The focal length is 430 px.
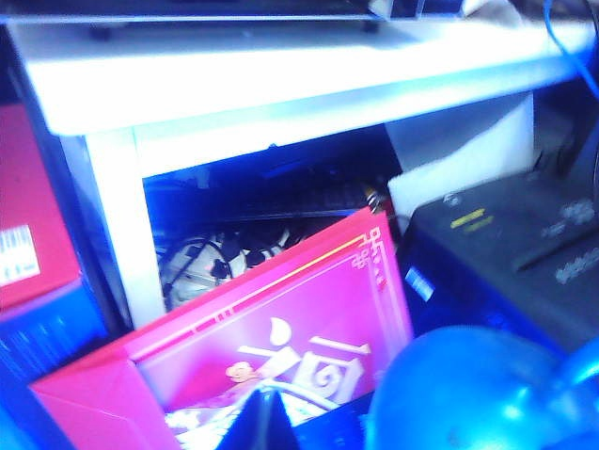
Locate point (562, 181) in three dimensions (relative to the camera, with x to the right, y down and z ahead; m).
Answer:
(0.440, -0.073, 0.710)

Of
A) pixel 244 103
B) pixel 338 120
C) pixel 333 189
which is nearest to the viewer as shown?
pixel 244 103

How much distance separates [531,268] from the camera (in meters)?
0.546

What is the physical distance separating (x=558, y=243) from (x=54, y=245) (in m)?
0.610

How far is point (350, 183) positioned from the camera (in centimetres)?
83.2

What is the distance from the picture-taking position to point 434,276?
621mm

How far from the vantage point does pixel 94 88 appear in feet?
1.085

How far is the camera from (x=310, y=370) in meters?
0.592

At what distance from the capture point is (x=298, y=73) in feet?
1.336

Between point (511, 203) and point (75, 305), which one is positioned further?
point (511, 203)

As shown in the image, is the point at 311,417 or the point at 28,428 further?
the point at 311,417

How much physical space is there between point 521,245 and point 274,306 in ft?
1.135

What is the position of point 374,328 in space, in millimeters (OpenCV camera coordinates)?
(109, 149, 615)

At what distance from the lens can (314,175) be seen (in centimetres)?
84.5

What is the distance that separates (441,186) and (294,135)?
33.1 cm

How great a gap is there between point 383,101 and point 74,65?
325mm

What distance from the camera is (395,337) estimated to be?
653 millimetres

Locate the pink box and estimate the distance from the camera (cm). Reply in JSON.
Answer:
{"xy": [281, 346], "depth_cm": 54.0}
